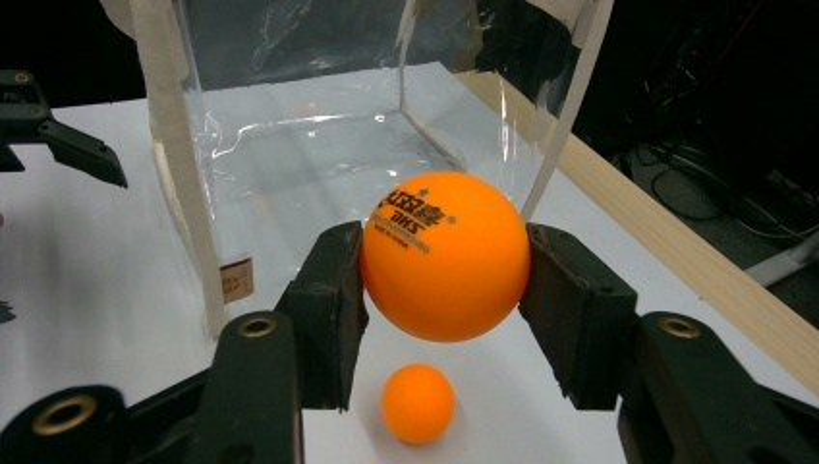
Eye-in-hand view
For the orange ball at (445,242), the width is 3 centimetres.
